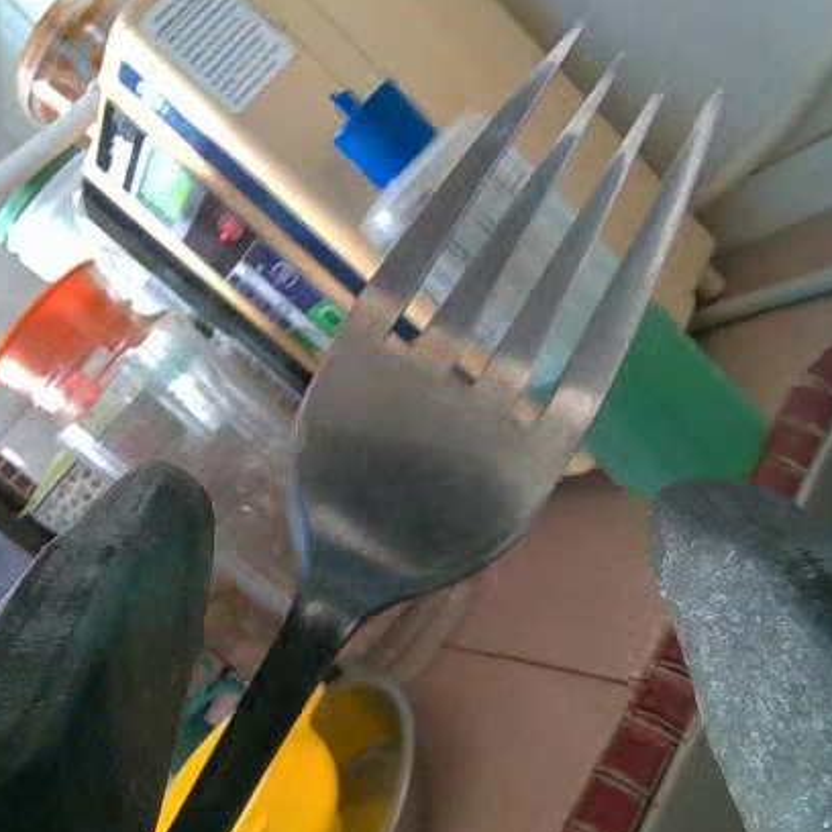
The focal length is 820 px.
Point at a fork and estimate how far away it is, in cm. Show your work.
Position in the image: (429, 461)
Edges: (297, 447), (494, 557)
Size in the image = sqrt((494 - 297)^2 + (557 - 447)^2) = 226 px
Real size ≈ 3.1 cm
Distance from the camera = focal length * real size / size in the image = 820 * 3.1 / 226 = 11.2 cm
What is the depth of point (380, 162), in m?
0.292
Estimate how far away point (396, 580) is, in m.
0.102
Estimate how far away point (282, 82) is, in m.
0.322
